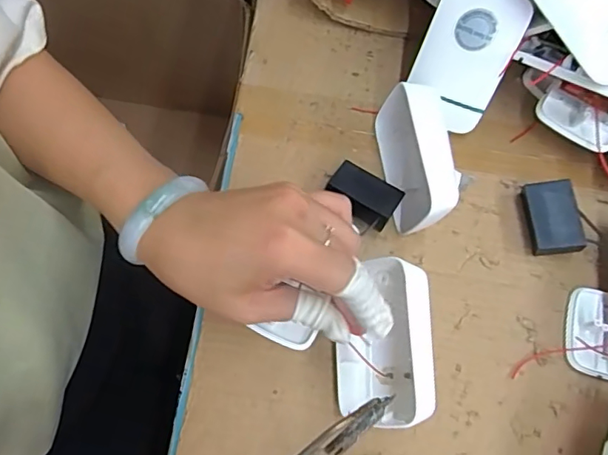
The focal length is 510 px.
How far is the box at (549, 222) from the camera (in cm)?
35.1
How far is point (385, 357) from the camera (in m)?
0.28
